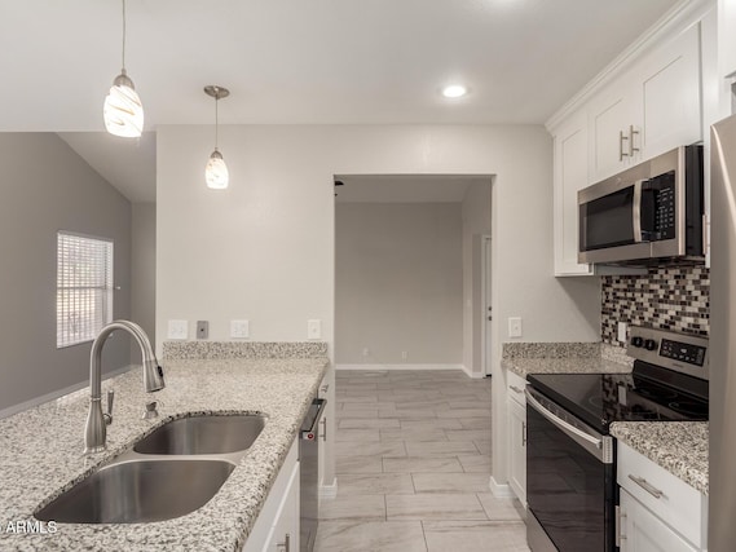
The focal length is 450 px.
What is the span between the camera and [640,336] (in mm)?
2216

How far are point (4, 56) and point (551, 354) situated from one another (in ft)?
10.6

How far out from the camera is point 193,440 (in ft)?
5.51

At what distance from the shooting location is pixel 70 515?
1098 mm

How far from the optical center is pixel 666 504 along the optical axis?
1.27m

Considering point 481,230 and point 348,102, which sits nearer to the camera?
point 348,102

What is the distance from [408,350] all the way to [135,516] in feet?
18.6

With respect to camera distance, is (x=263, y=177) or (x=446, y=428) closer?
(x=263, y=177)

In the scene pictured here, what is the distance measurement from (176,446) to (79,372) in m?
5.15

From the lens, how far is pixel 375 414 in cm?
462

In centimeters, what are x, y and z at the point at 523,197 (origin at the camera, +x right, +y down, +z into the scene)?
(99, -50, 282)

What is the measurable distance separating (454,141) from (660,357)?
1675 mm

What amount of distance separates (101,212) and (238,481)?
247 inches

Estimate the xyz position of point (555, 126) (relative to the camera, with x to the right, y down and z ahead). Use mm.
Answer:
(1141, -912, 2702)

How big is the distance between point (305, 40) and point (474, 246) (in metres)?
4.77

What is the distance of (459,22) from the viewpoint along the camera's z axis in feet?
5.70

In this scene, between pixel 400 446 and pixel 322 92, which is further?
pixel 400 446

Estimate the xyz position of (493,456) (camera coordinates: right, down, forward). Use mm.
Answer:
(816, 1175, 2899)

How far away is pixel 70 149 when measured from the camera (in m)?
5.56

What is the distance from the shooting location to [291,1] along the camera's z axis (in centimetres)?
162

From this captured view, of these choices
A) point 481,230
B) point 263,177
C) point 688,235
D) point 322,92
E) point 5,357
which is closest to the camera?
point 688,235

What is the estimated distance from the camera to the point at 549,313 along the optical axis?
2.83 m

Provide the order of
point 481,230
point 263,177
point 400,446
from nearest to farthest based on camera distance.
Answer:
1. point 263,177
2. point 400,446
3. point 481,230
